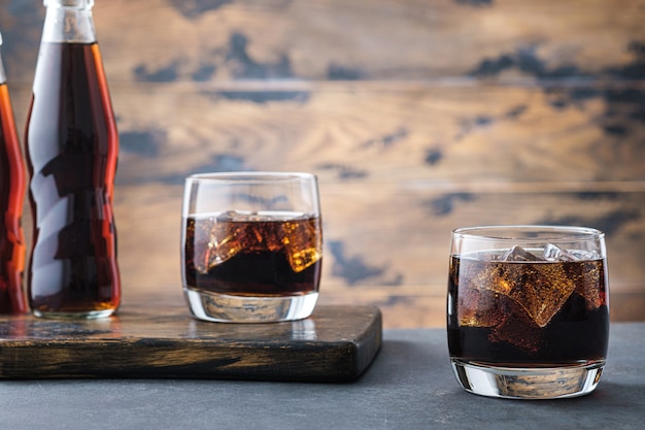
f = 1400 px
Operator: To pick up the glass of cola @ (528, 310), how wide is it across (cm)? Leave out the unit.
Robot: 8.4
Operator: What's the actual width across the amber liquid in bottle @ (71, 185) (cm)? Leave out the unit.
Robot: 5.5
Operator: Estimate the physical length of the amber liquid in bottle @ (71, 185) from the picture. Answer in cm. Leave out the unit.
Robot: 18.0
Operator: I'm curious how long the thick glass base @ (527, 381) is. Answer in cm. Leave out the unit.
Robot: 7.4
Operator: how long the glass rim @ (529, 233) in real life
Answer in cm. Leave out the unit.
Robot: 8.3
